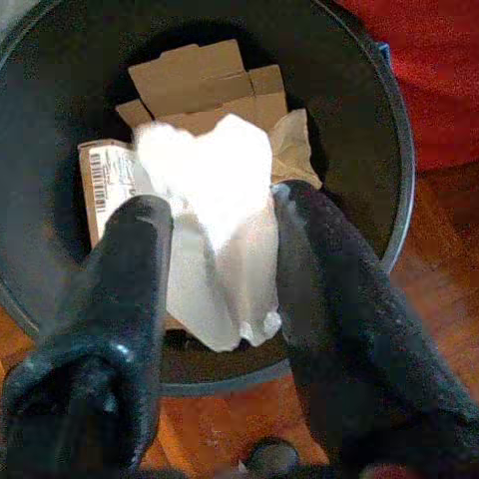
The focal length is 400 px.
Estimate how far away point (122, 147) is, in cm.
38.3
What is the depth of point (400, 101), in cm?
24.8
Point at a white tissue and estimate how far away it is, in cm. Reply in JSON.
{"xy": [211, 175], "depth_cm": 10.1}
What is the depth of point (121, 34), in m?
0.31
